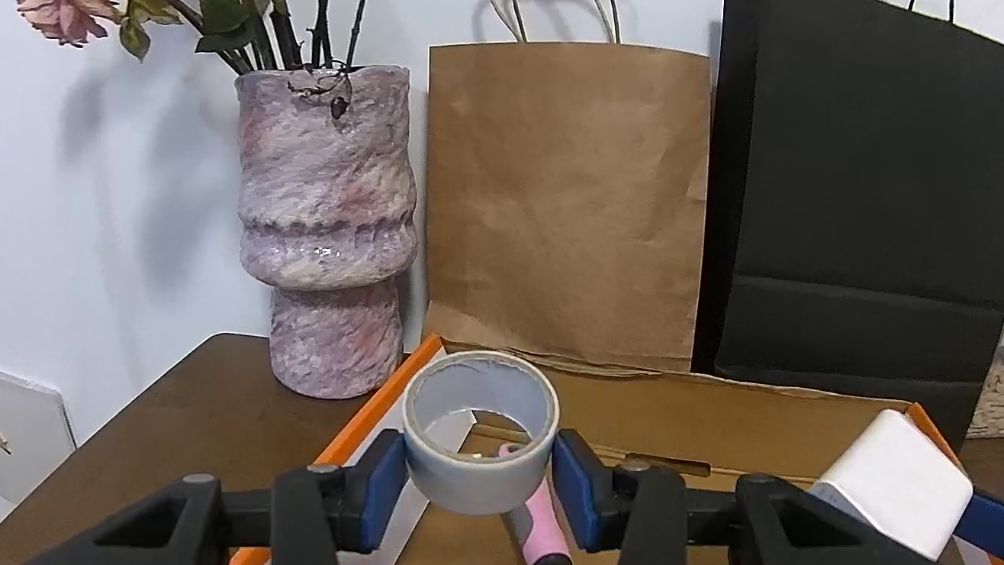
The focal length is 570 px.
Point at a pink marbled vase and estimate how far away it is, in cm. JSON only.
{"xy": [329, 184], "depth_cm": 34.0}
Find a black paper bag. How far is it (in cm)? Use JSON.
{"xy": [871, 159], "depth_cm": 29.0}
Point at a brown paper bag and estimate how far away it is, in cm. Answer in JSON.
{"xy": [566, 153], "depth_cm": 36.9}
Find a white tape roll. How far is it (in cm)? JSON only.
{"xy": [503, 384], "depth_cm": 16.0}
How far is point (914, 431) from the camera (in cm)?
14.4
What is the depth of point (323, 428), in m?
0.374
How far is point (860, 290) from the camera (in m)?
0.316
